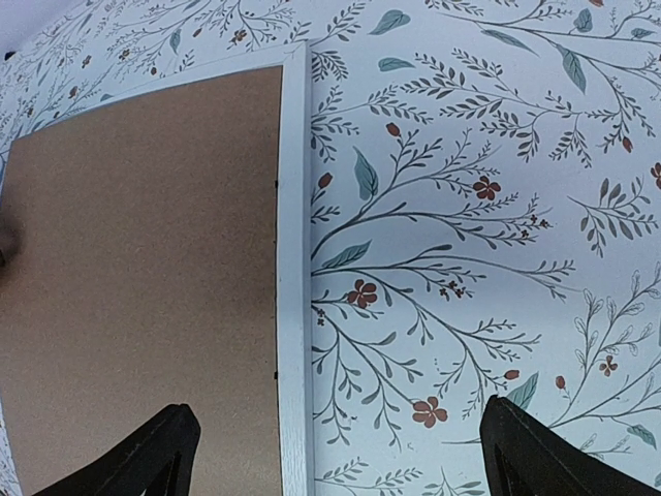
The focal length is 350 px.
depth to point (71,61): 299 millimeters
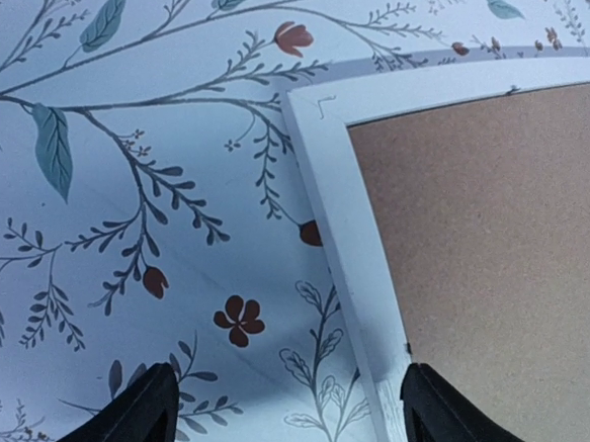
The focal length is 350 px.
depth to point (58,203): 101 millimeters
